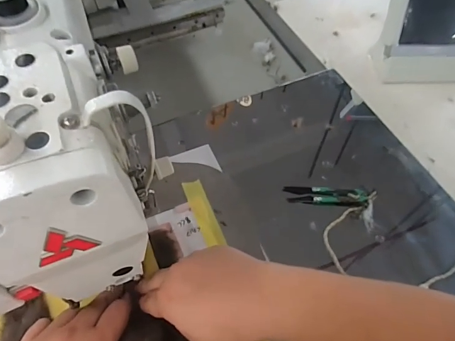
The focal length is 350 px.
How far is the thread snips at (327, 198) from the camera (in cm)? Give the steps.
Edges: (282, 191), (371, 196)
Physical size ≈ 11.7 cm
Size in the image = √((371 − 282)² + (196 − 191)²) = 89 px
Depth = focal length × physical size ÷ size in the image = 350 × 11.7 ÷ 89 = 46.0 cm
